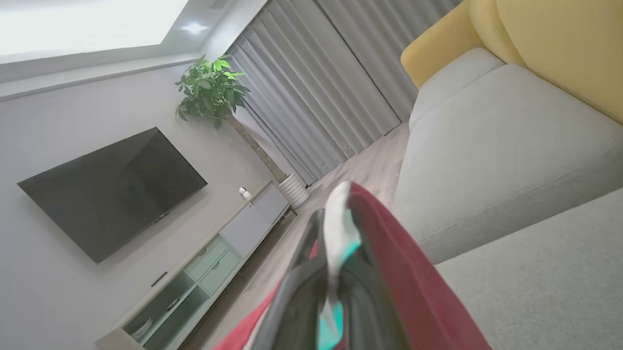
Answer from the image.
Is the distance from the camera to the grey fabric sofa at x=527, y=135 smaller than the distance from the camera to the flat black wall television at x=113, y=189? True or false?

True.

